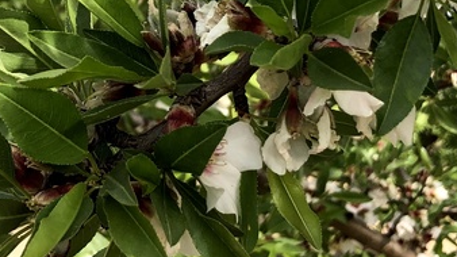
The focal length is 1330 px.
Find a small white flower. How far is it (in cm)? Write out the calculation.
Pixel: (230, 167)
Opposite edges: (214, 208), (246, 123)
Apparent span = √((246 - 214)² + (208 - 123)²) = 91 px
Real span ≈ 3.1 cm
Distance from the camera = focal length × real span / apparent span = 1330 × 3.1 / 91 = 45.3 cm
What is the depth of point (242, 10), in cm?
44.6
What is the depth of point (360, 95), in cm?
42.9
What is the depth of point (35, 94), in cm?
41.7
